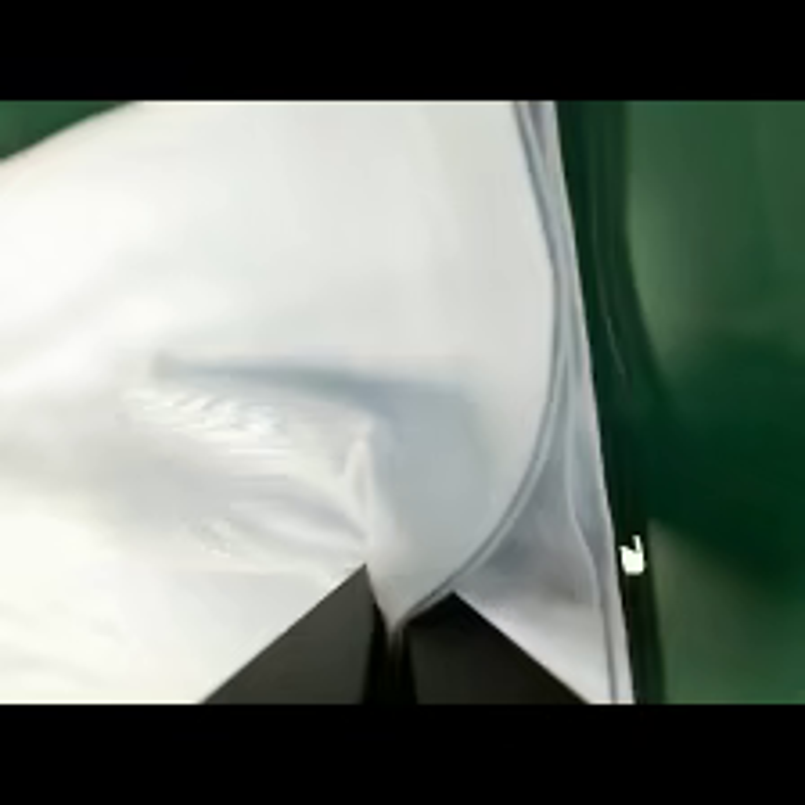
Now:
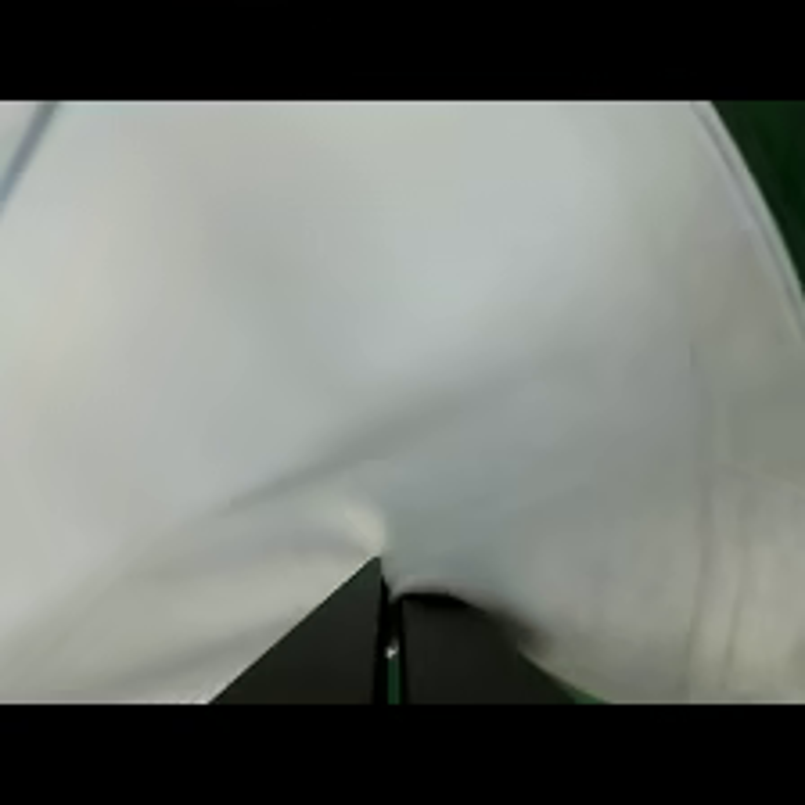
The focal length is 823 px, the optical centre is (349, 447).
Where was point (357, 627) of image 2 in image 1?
on the gripper
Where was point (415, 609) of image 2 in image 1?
on the gripper
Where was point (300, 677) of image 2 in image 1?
on the gripper
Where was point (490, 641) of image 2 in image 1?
on the gripper
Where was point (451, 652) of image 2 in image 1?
on the gripper
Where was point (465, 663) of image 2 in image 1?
on the gripper
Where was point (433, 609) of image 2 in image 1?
on the gripper
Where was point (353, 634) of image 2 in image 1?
on the gripper
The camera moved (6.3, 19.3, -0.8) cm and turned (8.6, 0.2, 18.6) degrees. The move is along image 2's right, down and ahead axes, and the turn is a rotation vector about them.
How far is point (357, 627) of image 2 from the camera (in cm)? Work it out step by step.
In image 1: it moves with the camera, so can't triangulate
Estimated depth ≈ 13.2 cm
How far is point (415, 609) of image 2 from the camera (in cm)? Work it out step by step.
In image 1: it moves with the camera, so can't triangulate
Estimated depth ≈ 14.1 cm
